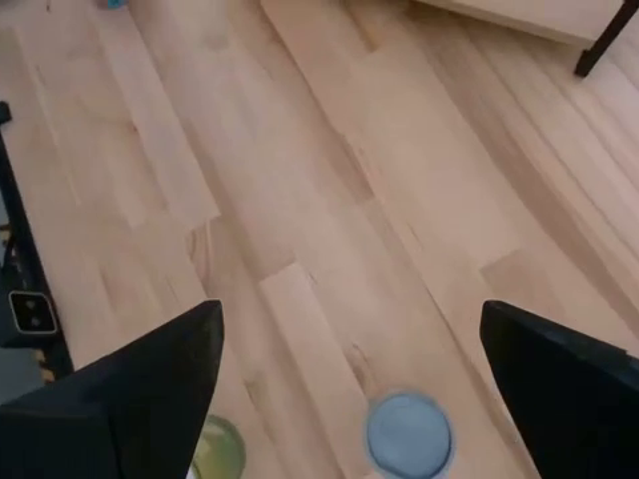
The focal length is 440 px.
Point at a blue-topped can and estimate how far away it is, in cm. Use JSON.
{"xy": [409, 430], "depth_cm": 31.0}
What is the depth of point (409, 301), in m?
0.38
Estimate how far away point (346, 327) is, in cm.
38.7
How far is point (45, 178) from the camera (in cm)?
47.5
